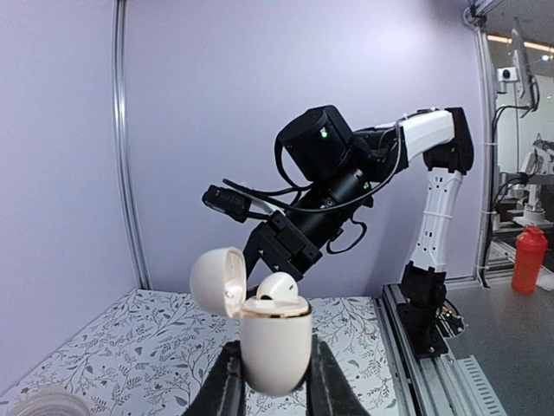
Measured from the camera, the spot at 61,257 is 22 inches away.
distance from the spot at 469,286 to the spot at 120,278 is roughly 39 inches
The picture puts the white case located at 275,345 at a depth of 3 inches.
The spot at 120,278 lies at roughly 31 inches from the camera.
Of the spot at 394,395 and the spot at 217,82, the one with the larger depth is the spot at 217,82.
